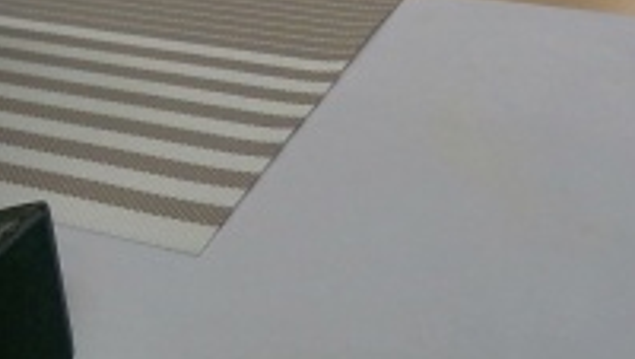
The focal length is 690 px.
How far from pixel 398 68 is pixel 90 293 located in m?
0.19

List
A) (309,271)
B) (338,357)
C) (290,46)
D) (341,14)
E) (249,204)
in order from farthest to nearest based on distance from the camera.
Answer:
(341,14) > (290,46) > (249,204) > (309,271) > (338,357)

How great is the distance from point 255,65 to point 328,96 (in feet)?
0.16

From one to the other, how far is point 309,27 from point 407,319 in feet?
0.74

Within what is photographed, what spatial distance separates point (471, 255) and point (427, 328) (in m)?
0.04

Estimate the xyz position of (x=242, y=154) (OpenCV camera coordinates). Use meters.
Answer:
(-0.029, -0.010, 0.280)

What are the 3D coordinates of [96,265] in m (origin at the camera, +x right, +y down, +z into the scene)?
(-0.072, 0.028, 0.229)

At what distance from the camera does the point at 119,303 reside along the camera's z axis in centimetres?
21.3

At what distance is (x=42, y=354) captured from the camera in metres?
0.08

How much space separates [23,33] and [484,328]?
0.31 metres

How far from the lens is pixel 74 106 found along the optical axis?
0.32 meters

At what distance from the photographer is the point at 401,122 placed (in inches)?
11.68

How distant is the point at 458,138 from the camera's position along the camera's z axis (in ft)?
0.93

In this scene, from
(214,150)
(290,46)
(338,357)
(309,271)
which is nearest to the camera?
(338,357)

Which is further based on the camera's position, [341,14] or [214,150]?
[341,14]

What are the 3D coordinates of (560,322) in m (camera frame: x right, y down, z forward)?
(0.071, 0.042, 0.195)

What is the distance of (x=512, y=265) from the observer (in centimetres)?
21.7

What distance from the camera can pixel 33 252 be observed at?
81 mm

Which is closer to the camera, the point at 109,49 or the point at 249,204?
the point at 249,204

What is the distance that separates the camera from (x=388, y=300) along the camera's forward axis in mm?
208

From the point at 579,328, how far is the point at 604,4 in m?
0.30

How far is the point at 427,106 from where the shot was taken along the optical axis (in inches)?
12.12
